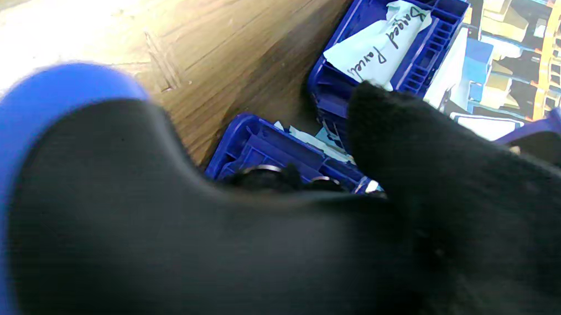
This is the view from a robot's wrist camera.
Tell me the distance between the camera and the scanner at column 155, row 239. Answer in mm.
About 52 millimeters from the camera.
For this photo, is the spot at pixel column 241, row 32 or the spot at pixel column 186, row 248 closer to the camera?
That would be the spot at pixel column 186, row 248.
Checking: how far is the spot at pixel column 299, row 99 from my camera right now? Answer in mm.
The camera is 440 millimeters from the spot at pixel column 299, row 99.
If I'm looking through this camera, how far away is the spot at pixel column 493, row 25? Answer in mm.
About 840 millimeters from the camera.
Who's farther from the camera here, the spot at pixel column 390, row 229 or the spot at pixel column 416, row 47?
Probably the spot at pixel column 416, row 47.
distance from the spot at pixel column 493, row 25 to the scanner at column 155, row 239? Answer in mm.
They're about 1078 millimeters apart.
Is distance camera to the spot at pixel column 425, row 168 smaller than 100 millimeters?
Yes.
